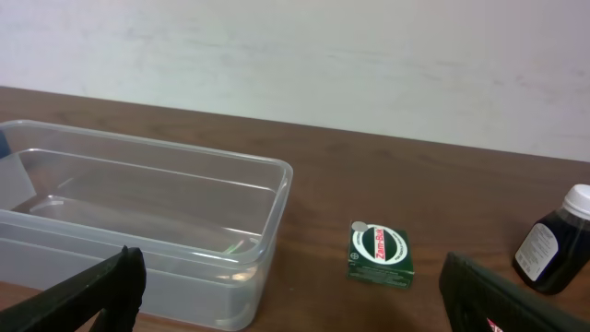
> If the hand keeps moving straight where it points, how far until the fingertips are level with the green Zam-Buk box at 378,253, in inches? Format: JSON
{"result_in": 6.4}
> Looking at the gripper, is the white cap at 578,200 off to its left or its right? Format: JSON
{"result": "right"}
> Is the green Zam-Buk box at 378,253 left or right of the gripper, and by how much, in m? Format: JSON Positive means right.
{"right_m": 0.085}
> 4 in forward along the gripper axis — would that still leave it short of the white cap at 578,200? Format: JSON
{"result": true}
